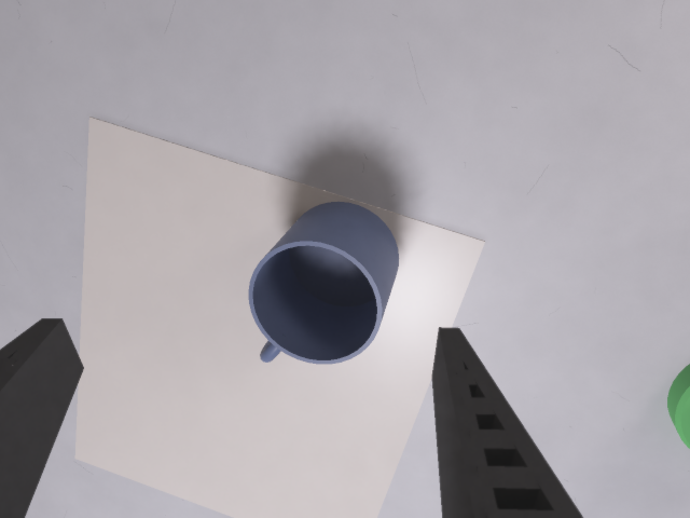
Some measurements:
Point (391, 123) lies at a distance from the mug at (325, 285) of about 13.4 cm.
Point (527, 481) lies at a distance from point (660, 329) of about 37.5 cm.
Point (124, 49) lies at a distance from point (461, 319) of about 31.6 cm.
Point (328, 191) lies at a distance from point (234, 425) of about 24.7 cm.
